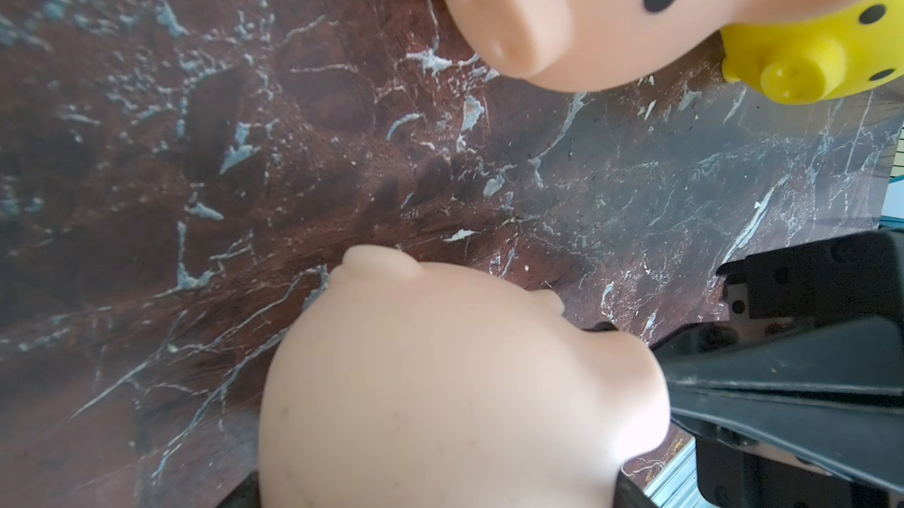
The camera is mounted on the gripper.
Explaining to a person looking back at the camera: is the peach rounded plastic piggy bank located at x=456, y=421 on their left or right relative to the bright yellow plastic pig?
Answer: right
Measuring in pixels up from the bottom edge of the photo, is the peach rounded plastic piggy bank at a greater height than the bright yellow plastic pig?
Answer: no
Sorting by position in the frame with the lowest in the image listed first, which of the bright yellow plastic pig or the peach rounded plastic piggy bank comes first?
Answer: the peach rounded plastic piggy bank
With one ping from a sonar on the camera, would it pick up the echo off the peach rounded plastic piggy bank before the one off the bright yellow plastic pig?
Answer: yes
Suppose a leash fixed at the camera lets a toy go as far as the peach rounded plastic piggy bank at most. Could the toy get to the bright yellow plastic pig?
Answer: no
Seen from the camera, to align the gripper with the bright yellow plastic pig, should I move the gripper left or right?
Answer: right
